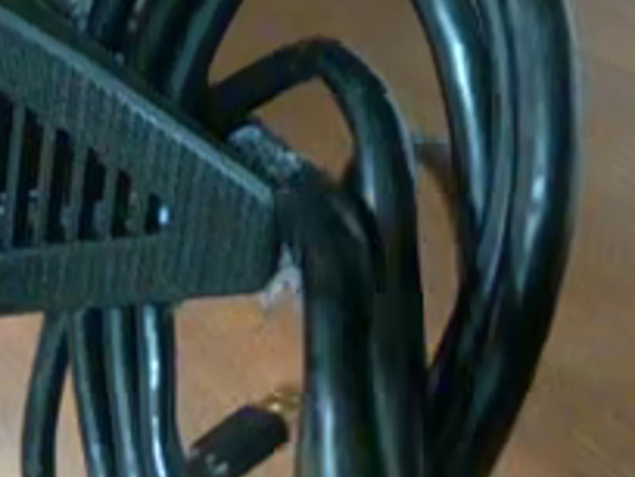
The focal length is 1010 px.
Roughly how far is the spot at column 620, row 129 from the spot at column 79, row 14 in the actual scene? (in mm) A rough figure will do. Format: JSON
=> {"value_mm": 579}
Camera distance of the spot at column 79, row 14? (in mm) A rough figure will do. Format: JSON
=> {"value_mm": 150}
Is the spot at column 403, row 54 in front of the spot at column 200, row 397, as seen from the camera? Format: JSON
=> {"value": false}
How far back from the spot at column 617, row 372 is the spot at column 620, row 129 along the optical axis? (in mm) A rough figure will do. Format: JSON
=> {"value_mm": 165}
